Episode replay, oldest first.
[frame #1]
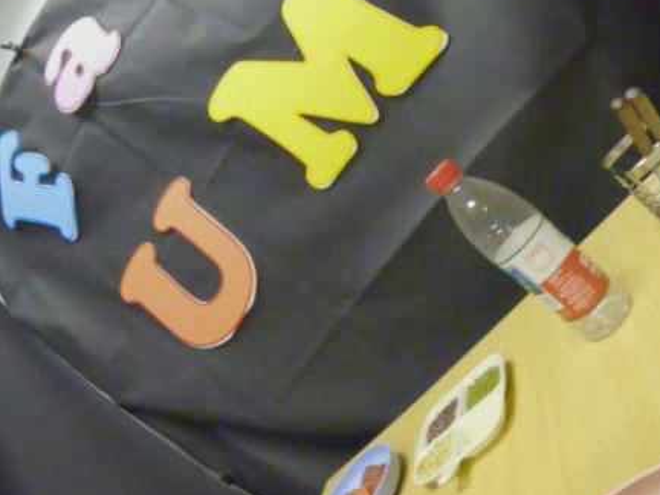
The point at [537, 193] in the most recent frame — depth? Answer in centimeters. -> 73.9
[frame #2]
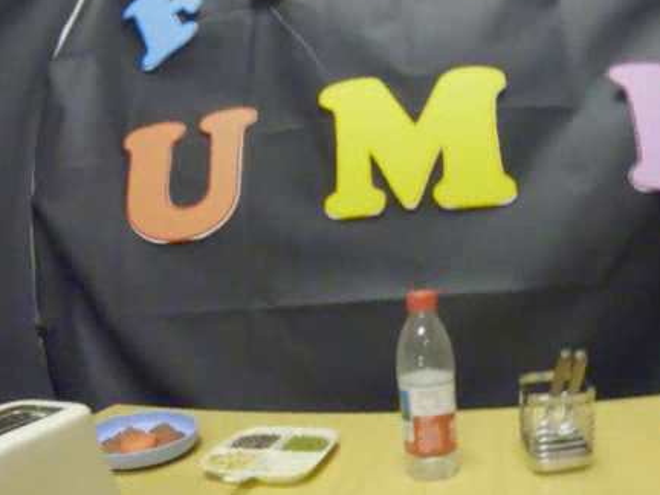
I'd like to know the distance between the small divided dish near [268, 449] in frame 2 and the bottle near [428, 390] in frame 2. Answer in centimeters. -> 25.7
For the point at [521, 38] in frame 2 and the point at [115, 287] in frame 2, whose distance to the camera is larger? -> point at [115, 287] in frame 2
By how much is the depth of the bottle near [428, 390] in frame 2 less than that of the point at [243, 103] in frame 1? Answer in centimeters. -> 38.1
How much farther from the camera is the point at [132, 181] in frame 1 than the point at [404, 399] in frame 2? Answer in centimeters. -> 47.2
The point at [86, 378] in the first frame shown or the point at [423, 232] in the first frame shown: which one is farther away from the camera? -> point at [86, 378] in the first frame shown
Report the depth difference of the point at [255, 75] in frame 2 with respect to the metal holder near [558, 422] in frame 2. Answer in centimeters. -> 55.7
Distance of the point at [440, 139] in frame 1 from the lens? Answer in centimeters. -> 77.4
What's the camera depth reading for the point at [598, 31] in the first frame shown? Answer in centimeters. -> 63.3
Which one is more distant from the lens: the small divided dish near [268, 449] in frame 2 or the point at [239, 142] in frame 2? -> point at [239, 142] in frame 2
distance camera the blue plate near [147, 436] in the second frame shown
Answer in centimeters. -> 66.5
